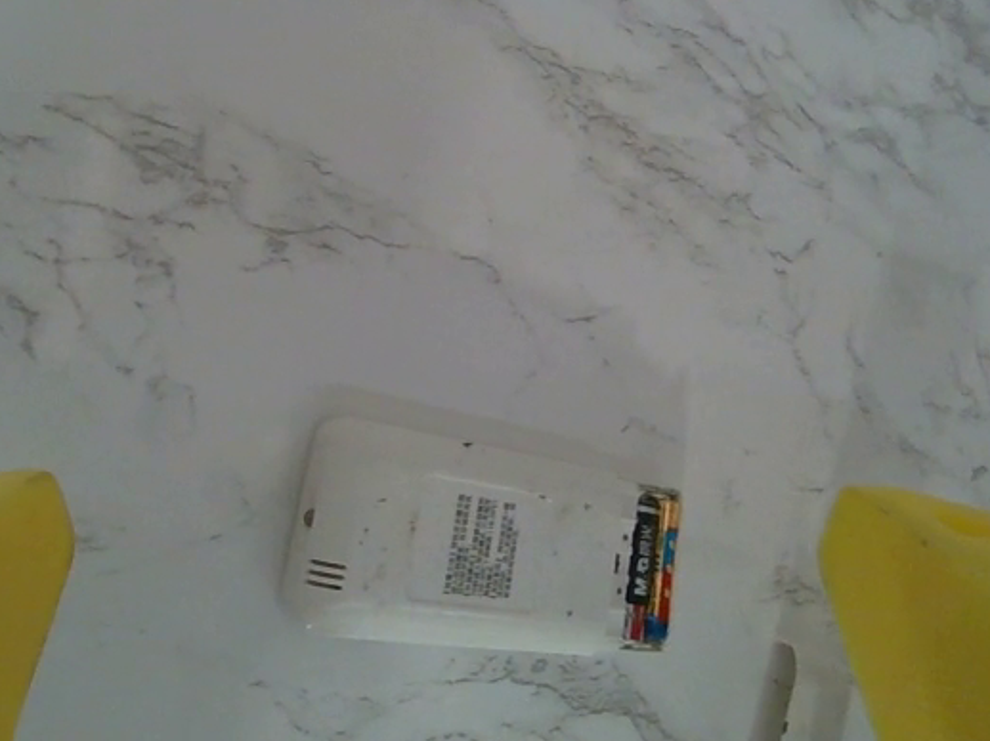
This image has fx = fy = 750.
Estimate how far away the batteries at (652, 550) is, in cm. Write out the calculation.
Physical size: about 4.8 cm
Edges: (644, 646), (658, 488)
Size in the image = sqrt((658 - 644)^2 + (646 - 488)^2) = 159 px
Depth = focal length * physical size / size in the image = 750 * 4.8 / 159 = 22.6 cm
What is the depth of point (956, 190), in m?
0.373
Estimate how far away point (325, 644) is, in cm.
19.4
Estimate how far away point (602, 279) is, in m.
0.256
